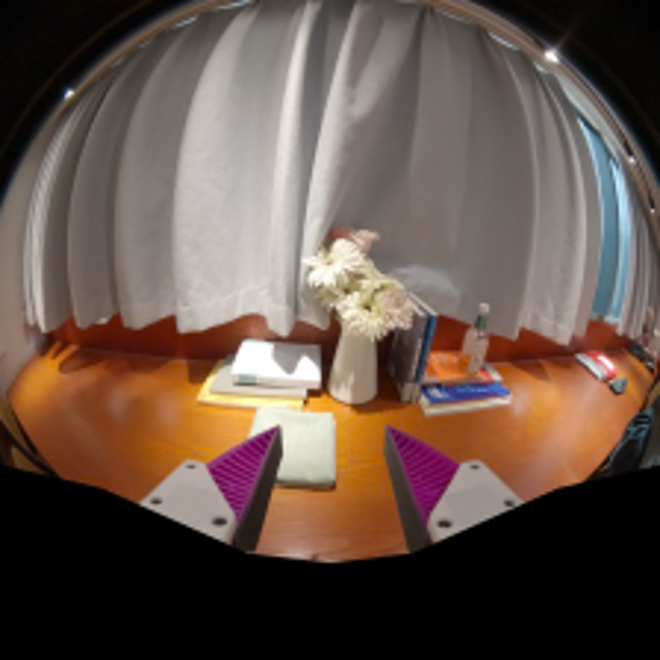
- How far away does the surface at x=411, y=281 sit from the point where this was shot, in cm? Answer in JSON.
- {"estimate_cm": 67.5}
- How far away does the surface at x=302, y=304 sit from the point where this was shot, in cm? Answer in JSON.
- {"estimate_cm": 57.8}
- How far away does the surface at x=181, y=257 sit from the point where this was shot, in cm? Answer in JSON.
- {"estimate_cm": 48.0}
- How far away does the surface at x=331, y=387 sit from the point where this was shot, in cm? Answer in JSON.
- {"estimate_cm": 64.5}
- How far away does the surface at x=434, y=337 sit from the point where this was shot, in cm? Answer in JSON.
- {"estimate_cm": 76.6}
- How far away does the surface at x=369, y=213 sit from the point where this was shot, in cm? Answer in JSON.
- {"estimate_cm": 59.1}
